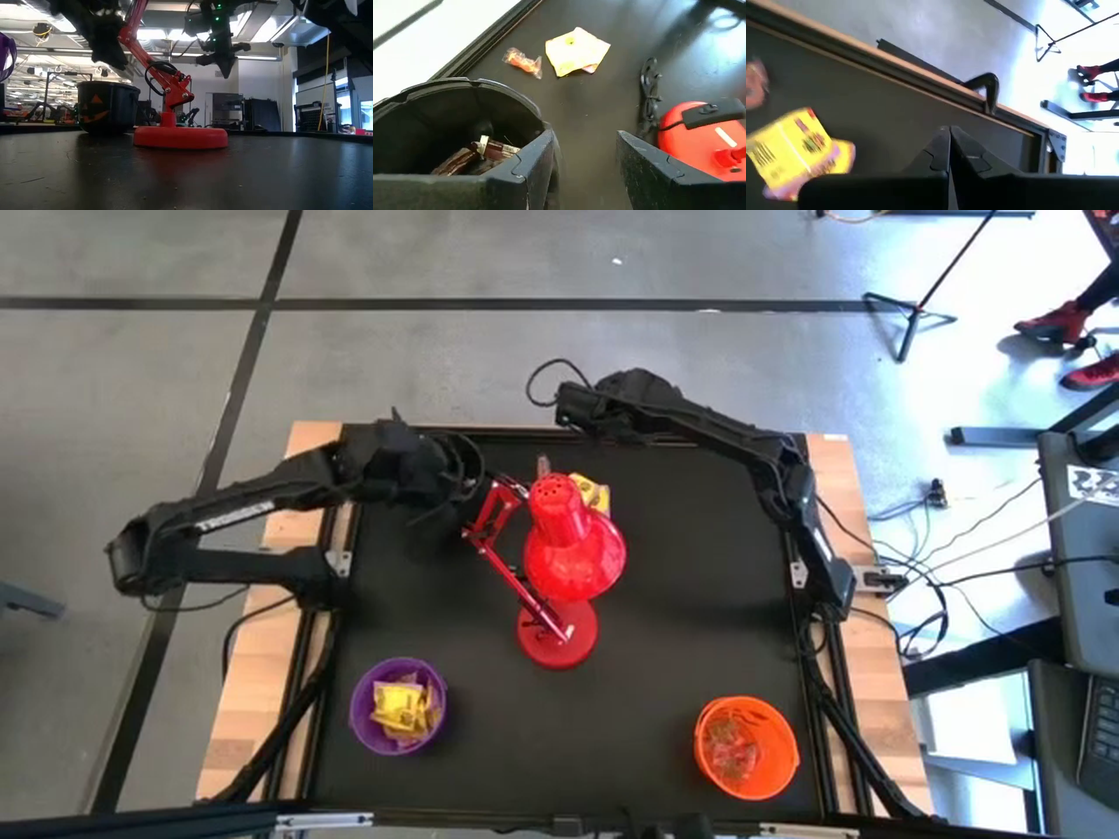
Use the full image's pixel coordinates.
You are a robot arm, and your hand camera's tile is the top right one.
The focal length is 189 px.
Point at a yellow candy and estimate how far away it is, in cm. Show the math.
Pixel: (795, 153)
Edge pixels: (775, 121), (804, 172)
Size in pixels = sqrt((804 - 775)^2 + (172 - 121)^2) = 59 px
True size: about 7.1 cm
Depth = focal length * true size / size in pixels = 189 * 7.1 / 59 = 22.7 cm
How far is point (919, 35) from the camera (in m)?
1.228
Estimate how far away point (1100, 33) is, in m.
2.223
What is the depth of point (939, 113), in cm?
32.3
